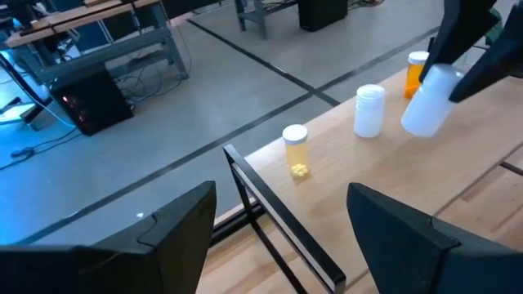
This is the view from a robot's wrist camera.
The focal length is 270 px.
[request] Along the horizontal axis of the image, is the white cap located at <295, 134> left or right of the orange bottle located at <418, 57>? Answer in JSON.
[reply] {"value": "left"}
[request] answer left or right: which way must the white bottle located at <369, 115> move to be horizontally centred in the image? Answer in JSON.
[reply] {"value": "left"}
[request] Tell me whether the orange bottle located at <418, 57> needs to go down or up in the image to reach the white cap located at <295, 134>. Answer in JSON.
[reply] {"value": "down"}
[request] Against the orange bottle located at <418, 57>, is the white bottle located at <369, 115> down or up in the picture? Answer in JSON.
[reply] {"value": "down"}
